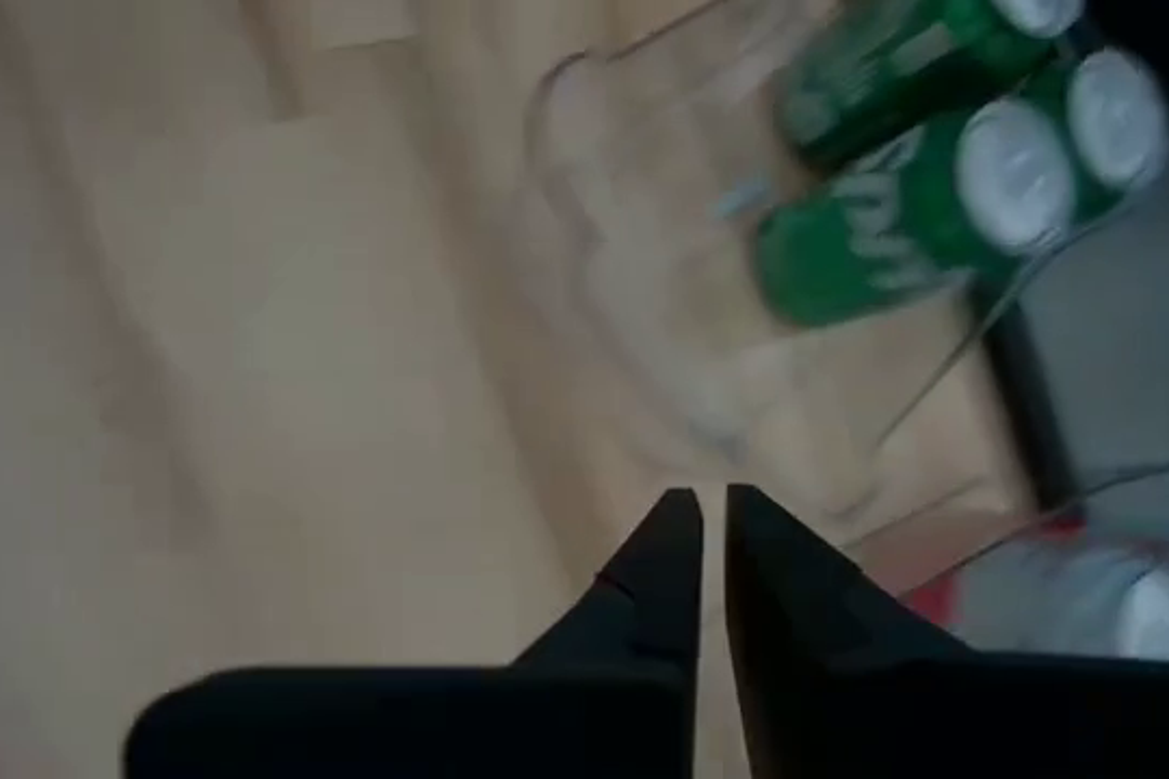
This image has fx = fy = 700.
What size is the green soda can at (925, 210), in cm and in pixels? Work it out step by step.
True size ≈ 12.8 cm
Edges: (755, 258), (1069, 170)
Size in pixels = sqrt((1069 - 755)^2 + (258 - 170)^2) = 326 px
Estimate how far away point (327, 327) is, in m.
0.269
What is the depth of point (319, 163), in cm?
27.3
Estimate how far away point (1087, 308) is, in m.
1.736
